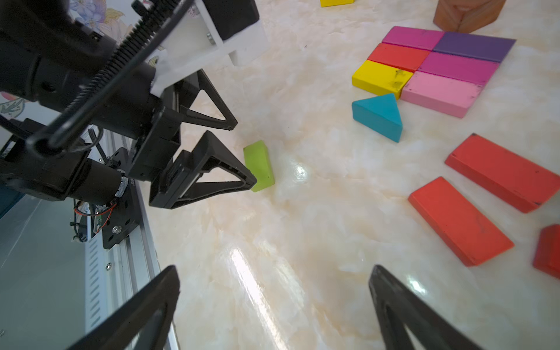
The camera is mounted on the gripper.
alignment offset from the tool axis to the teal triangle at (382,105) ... right by 11.1 centimetres, then up by 5.2 centimetres
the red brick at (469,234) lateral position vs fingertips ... right by 14.7 centimetres
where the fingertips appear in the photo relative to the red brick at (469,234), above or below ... below
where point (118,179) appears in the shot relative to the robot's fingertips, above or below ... above
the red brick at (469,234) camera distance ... 14.7 centimetres
